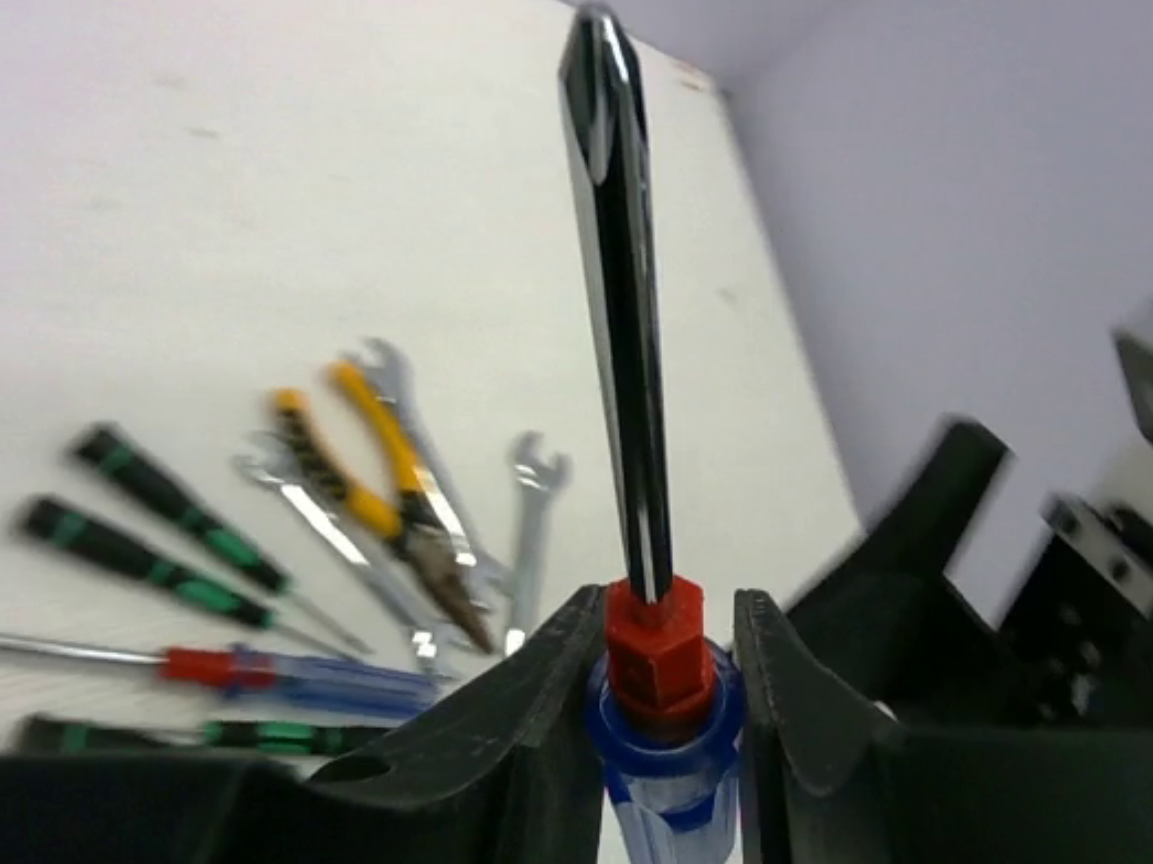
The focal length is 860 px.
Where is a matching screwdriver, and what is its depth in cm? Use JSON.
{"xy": [104, 450], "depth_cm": 32.9}
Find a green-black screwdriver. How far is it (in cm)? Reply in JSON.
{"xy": [45, 732], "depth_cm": 29.0}
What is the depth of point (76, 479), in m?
0.330
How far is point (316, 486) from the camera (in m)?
0.402
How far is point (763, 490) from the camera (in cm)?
70.2
